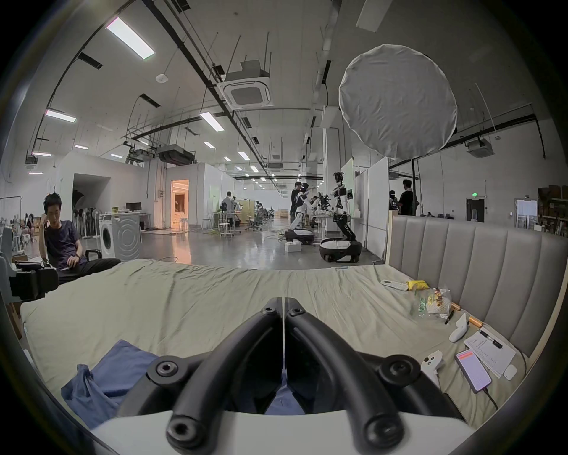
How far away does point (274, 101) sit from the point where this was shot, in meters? 5.049 meters
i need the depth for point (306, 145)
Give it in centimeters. 718.8 centimeters
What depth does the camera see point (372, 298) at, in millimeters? 626 millimeters
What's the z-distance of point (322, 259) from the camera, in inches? 113.6 inches
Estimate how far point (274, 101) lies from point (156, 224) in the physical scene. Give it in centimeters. 699.5 centimeters
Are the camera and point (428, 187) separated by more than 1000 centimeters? no
